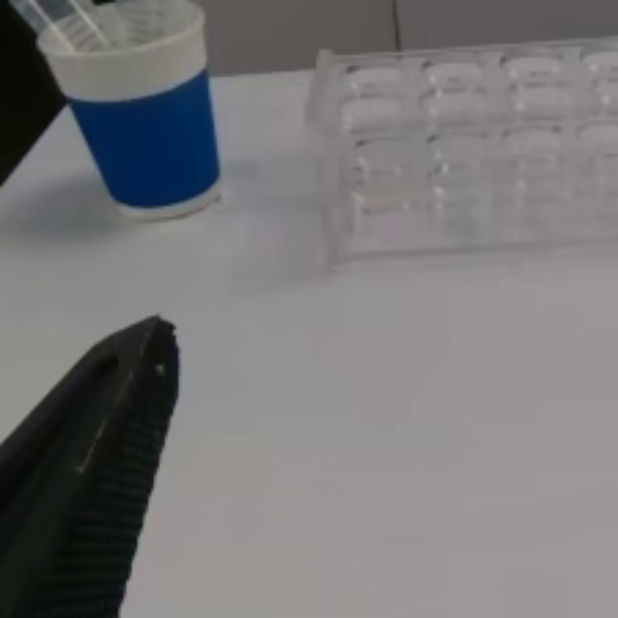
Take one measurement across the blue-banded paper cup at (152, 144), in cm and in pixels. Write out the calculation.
Actual span ≈ 8.6 cm
Opposite edges: (126, 47), (171, 214)
Apparent span = √((171 − 126)² + (214 − 47)²) = 173 px
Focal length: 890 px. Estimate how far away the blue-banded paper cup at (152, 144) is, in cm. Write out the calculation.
Distance from the camera = focal length × actual span / apparent span = 890 × 8.6 / 173 = 44.2 cm
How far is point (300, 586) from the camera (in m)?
0.28
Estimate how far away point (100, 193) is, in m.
0.49
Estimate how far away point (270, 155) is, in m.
0.51
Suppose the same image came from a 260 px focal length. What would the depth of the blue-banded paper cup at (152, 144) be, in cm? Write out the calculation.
Distance from the camera = focal length × actual span / apparent span = 260 × 8.6 / 173 = 12.9 cm
